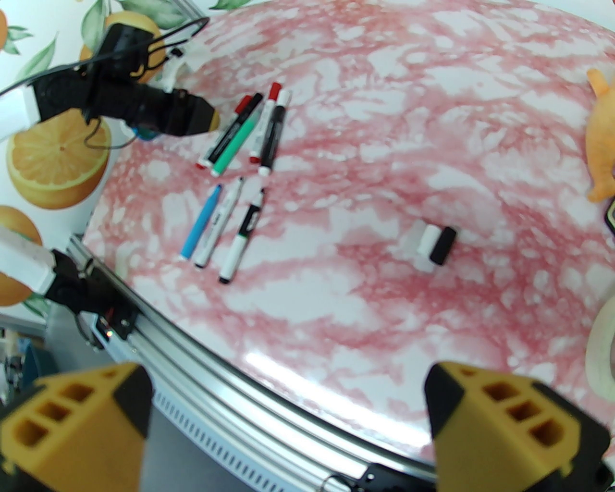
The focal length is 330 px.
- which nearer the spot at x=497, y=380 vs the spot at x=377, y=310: The spot at x=497, y=380.
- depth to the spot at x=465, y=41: 13.5 inches.
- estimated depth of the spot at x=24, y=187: 21.9 inches.
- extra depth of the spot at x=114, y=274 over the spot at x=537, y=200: 11.2 inches.
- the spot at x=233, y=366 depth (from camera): 14.3 inches.
